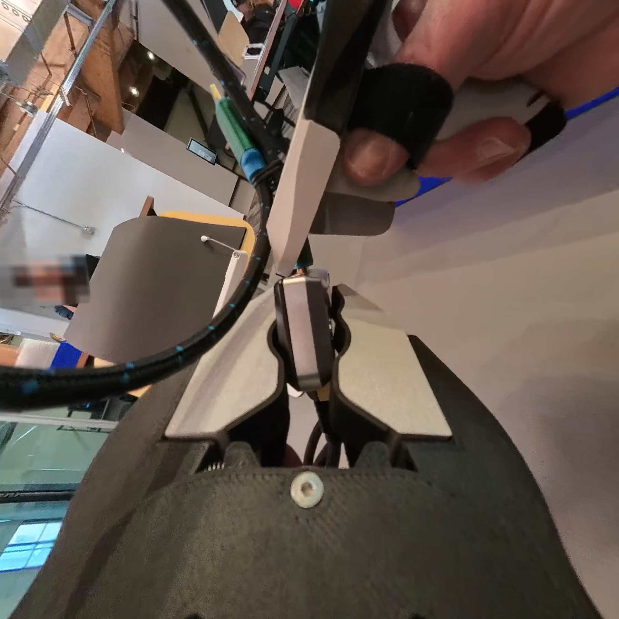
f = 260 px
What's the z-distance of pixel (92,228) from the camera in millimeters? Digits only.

3752

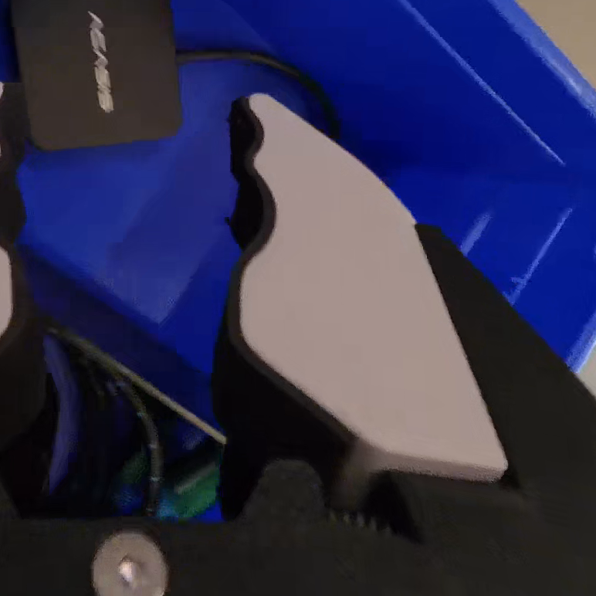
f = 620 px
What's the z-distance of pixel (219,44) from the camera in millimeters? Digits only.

239

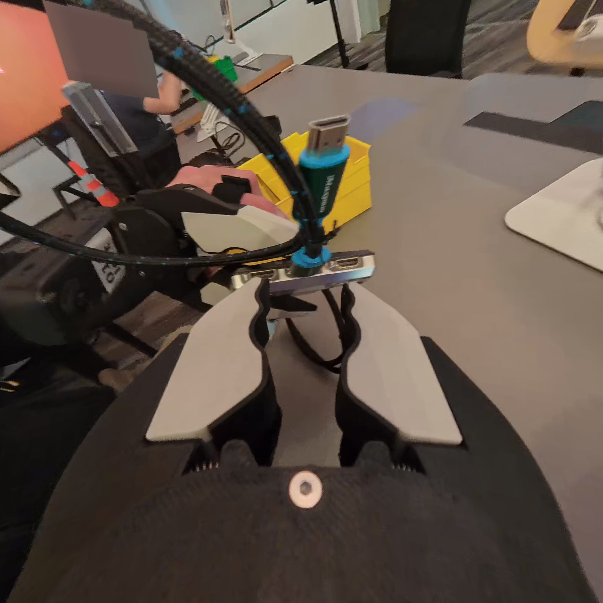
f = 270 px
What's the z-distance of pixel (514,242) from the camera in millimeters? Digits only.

326

